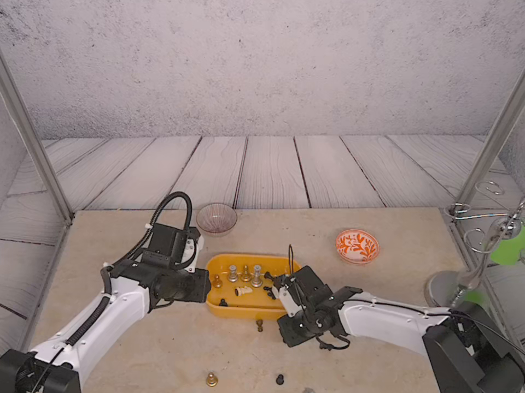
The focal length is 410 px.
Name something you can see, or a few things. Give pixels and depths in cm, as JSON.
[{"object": "metal cup tree stand", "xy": [523, 231], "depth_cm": 80.7}, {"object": "orange patterned bowl", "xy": [357, 246], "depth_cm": 112.5}, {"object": "striped glass bowl", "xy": [214, 218], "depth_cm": 118.5}]
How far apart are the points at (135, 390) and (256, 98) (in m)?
0.73
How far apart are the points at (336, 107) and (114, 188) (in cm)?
65.8
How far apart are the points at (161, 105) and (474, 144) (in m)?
0.82
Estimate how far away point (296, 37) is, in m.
0.89
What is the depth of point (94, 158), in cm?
113.4
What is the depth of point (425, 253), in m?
1.13
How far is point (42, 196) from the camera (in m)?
1.15
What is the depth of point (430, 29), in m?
0.88
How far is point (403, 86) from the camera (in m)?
0.98
